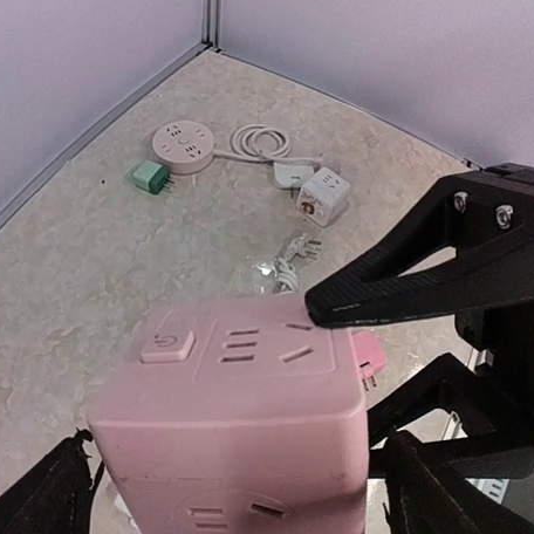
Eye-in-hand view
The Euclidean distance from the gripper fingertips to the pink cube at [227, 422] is 0.026 m.
